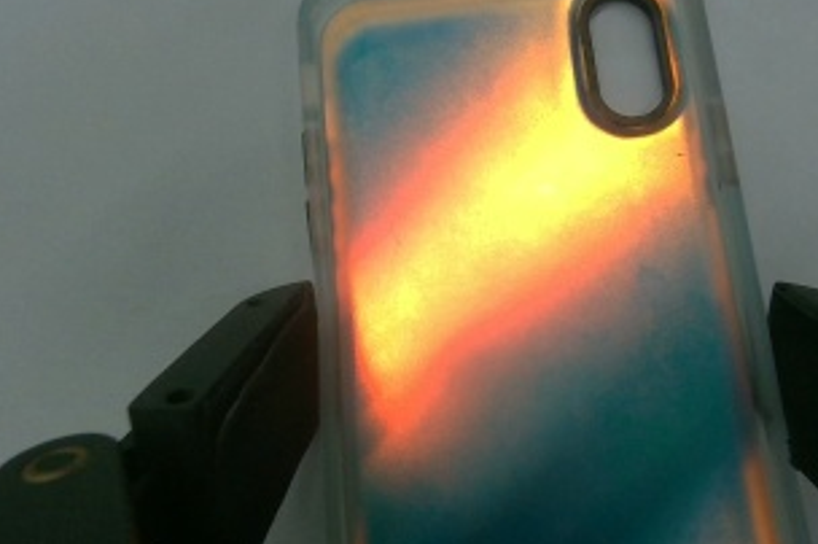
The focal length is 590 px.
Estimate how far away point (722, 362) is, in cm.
8.8
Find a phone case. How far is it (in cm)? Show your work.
Position in the image: (534, 362)
Endpoints: (322, 306), (754, 267)
Apparent size = √((754 - 322)² + (306 - 267)²) = 434 px
True size ≈ 7.1 cm
Depth = focal length · true size / apparent size = 590 · 7.1 / 434 = 9.7 cm
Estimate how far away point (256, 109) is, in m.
0.117
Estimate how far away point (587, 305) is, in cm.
9.1
